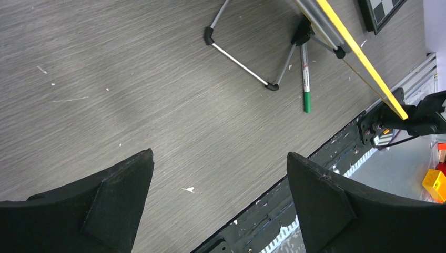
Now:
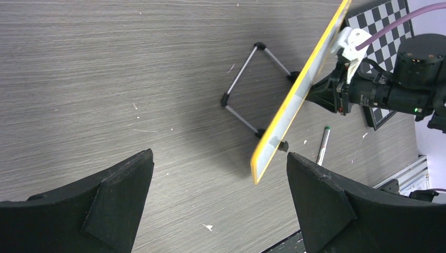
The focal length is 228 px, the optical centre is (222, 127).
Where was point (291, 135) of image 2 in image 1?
[271, 62]
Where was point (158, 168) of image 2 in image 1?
[105, 142]
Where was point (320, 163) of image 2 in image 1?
[311, 89]
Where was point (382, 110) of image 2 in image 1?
[384, 6]
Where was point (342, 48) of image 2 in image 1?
out of view
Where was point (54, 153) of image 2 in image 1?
out of view
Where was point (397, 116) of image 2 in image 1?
[404, 9]
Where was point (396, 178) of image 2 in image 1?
[401, 87]
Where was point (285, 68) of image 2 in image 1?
out of view
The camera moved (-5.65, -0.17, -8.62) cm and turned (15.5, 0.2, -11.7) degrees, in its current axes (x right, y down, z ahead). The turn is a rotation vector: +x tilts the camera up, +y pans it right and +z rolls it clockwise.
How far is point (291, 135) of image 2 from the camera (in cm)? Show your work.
In image 1: (271, 62)
Lens distortion: small
Corrected for the turn = (271, 62) rotated by (-15.5, -0.2, 11.7) degrees = (274, 136)
Parallax in x = 274 - 291 = -17 px
Pixels from centre = 274 - 222 = 52 px
Depth = (focal length × move right - pixels from centre × move ahead) / parallax = (228 × (-5.65) - 52 × (-8.62)) / (-17) = (-1288.2 - (-448.24)) / (-17) = -839.96 / (-17) = 49.4 cm
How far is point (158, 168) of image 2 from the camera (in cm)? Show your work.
In image 1: (105, 142)
Lens distortion: small
Corrected for the turn = (105, 142) rotated by (-15.5, -0.2, 11.7) degrees = (92, 180)
Parallax in x = 92 - 158 = -66 px
Pixels from centre = 92 - 222 = -130 px
Depth = (focal length × move right - pixels from centre × move ahead) / parallax = (228 × (-5.65) - (-130) × (-8.62)) / (-66) = (-1288.2 - 1120.6) / (-66) = -2408.8 / (-66) = 36.5 cm
